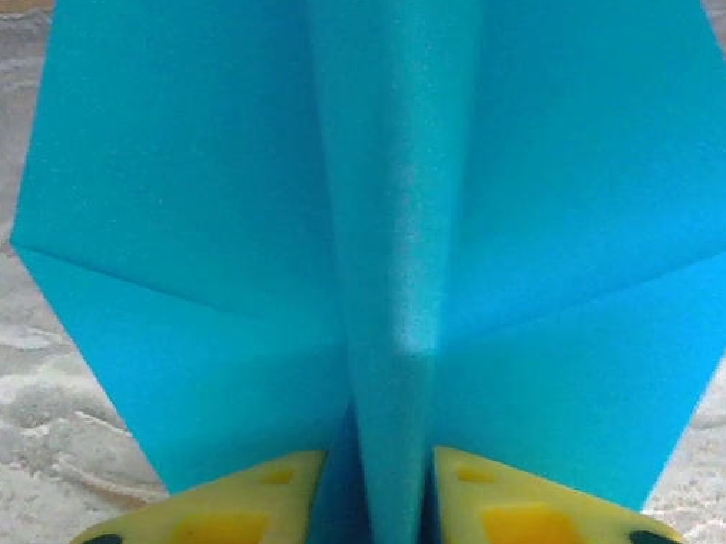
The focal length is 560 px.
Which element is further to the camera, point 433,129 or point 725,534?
point 725,534

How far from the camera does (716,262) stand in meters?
0.073

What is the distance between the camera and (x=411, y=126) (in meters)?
0.069

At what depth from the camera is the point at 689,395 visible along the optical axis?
85mm

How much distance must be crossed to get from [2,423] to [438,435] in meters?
0.067

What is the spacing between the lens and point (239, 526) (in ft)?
0.234

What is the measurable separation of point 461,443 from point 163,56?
68 millimetres

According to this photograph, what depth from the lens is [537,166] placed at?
0.237ft

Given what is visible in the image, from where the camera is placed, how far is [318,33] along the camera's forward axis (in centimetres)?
6.9

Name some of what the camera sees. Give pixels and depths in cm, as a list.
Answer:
- paper (185,208): 7.2 cm

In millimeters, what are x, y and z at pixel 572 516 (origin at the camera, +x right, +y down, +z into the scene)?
(25, 29, 67)

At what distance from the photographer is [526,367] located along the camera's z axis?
3.10 inches

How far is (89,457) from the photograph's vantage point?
0.291 feet

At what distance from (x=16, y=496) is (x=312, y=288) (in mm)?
60

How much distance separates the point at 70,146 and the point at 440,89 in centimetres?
4.7

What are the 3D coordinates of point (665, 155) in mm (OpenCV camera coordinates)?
(39, -15, 72)

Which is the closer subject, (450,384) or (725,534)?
(450,384)
